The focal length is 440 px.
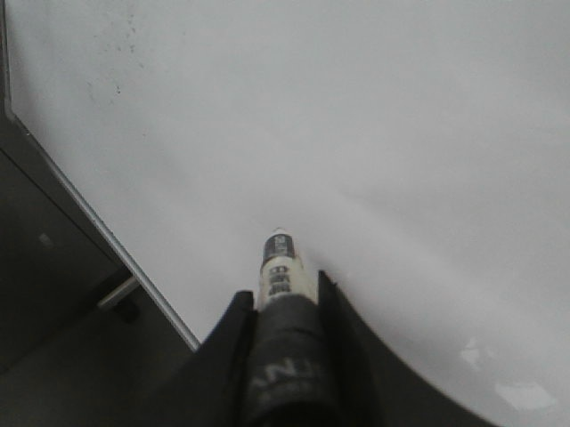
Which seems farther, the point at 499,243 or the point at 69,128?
the point at 69,128

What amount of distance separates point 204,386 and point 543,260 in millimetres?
177

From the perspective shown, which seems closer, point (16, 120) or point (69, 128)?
point (69, 128)

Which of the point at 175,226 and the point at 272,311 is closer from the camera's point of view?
the point at 272,311

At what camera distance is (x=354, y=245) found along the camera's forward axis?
269mm

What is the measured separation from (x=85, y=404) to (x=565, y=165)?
1.19 metres

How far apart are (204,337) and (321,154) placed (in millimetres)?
241

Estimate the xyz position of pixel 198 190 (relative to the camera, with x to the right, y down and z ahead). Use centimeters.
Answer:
(-7.3, -1.1, 38.0)

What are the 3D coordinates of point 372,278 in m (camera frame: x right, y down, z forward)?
(0.055, 0.046, 0.266)

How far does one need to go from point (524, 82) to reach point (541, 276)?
8.5cm

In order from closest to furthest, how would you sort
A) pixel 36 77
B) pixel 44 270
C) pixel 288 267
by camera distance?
pixel 288 267 → pixel 36 77 → pixel 44 270

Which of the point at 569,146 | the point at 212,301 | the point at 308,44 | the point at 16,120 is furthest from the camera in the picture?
the point at 16,120

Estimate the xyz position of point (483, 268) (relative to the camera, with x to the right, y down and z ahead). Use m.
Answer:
(0.097, 0.032, 0.214)

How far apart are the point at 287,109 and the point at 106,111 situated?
26.1 centimetres

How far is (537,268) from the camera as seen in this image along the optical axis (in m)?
0.20

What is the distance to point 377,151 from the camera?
241 millimetres

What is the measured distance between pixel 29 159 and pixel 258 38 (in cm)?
64.7

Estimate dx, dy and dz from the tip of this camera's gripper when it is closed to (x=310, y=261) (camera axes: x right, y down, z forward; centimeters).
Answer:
(1.6, 0.8, 18.4)

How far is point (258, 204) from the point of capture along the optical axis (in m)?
0.33

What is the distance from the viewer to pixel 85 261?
1.04 metres

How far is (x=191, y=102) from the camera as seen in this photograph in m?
0.36

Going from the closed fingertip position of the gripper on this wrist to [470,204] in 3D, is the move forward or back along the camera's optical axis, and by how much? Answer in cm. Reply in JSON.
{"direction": "forward", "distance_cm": 9.5}

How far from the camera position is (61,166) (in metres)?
0.58

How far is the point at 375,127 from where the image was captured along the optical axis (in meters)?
0.24

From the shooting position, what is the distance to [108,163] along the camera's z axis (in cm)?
48.8

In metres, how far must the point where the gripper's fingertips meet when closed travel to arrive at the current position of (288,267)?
0.02

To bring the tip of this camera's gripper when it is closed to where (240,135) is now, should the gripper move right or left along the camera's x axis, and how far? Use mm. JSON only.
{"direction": "left", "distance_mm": 34}
